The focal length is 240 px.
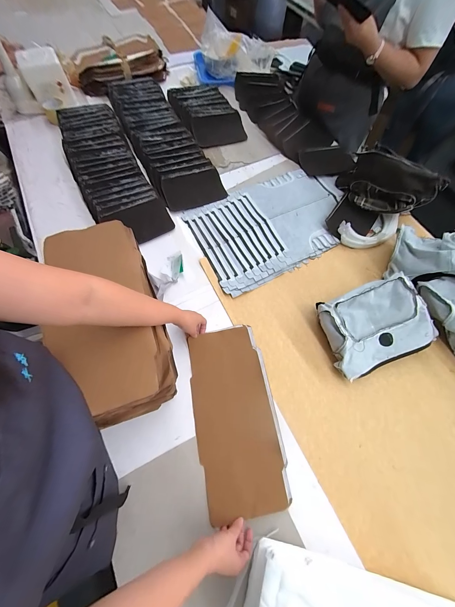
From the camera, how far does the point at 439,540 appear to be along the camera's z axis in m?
0.499

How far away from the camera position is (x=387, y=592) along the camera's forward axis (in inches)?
17.35

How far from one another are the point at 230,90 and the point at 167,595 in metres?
1.554

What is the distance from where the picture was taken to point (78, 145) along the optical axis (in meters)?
0.879

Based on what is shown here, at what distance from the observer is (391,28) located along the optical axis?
746 mm

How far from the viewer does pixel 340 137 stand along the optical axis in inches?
38.78

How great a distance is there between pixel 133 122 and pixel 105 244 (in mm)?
658

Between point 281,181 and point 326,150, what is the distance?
24.8 centimetres

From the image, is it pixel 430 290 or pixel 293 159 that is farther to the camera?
pixel 293 159

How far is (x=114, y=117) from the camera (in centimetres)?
94.9

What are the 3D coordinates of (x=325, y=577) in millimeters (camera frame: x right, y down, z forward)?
(180, 499, 435)

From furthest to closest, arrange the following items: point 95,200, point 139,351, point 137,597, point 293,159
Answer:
point 293,159 > point 95,200 > point 139,351 > point 137,597

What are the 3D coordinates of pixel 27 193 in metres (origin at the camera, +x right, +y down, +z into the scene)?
(-0.710, -0.388, 0.843)

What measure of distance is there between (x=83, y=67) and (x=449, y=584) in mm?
1943

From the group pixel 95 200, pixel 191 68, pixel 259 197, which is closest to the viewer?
pixel 95 200

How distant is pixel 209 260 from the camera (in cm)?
78.4

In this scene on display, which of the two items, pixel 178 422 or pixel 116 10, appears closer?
pixel 178 422

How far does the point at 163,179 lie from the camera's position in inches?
33.37

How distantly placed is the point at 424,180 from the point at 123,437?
3.653 ft

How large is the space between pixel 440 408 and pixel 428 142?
1.489 metres

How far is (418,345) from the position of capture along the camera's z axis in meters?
0.623

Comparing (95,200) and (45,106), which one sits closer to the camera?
(95,200)

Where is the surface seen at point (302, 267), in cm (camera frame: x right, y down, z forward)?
(24.5, -11.9, 78.1)
